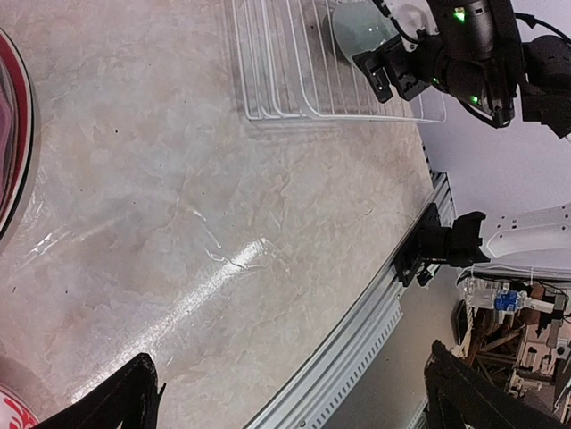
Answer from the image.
The rack @ (296, 76) lies to the gripper's right.
The tool-frame vertical offset from the gripper line to the rack @ (296, 76) comes out to 3.1 inches up.
The axial distance from the jaws to the rack @ (296, 76) is 13.9 inches.
